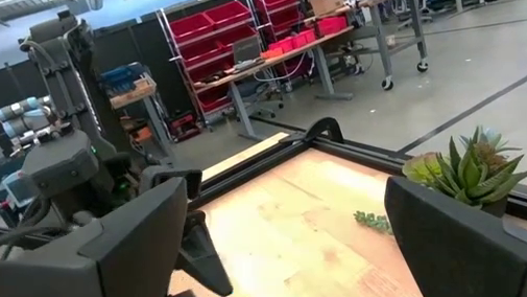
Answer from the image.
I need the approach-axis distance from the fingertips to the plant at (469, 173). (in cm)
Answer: Approximately 19.4cm.
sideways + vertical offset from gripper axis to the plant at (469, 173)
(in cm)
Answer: Right: 19.9cm, down: 9.5cm.
